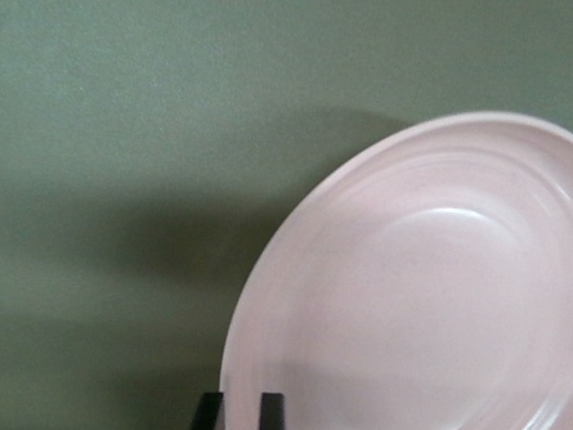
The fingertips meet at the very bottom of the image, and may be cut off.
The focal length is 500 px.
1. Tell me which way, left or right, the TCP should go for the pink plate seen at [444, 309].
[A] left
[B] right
[B] right
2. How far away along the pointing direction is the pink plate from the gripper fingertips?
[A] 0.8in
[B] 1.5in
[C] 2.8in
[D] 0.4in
[B] 1.5in
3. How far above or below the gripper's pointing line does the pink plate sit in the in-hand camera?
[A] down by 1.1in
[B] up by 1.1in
[B] up by 1.1in
